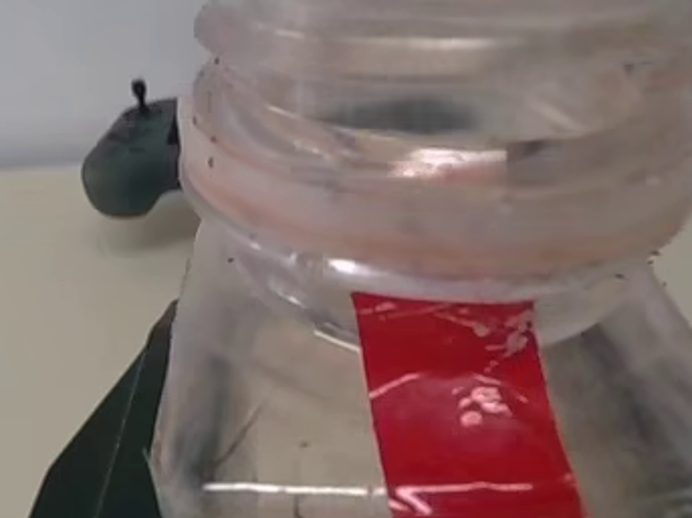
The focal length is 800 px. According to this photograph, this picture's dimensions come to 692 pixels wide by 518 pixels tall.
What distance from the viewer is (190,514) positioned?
0.062 meters

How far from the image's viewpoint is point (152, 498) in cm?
6.4

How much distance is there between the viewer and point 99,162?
0.394 metres

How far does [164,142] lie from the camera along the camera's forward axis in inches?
15.64

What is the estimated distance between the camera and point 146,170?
391 millimetres

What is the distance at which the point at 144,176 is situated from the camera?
0.391 meters

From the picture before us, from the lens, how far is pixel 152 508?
63 mm

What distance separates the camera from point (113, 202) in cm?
39.4
